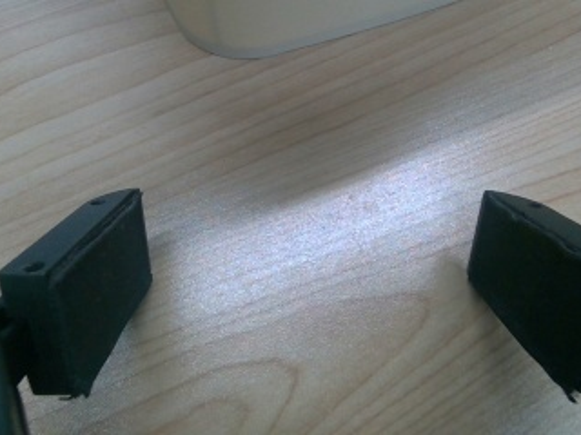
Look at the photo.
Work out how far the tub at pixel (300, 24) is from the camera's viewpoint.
about 126 mm
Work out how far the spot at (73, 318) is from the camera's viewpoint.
about 61 mm
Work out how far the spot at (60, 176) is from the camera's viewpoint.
about 110 mm
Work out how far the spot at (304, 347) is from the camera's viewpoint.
about 92 mm
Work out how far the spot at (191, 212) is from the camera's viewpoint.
about 106 mm
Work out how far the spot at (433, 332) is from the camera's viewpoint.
about 94 mm
